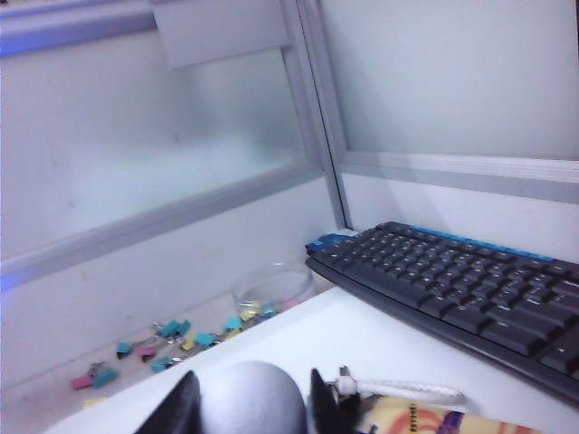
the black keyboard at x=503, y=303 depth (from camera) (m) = 0.32
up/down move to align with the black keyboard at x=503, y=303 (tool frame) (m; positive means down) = 0.14
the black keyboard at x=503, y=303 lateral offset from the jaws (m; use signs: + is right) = 0.17
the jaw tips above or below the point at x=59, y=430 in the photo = above
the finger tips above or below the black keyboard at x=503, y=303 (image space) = below
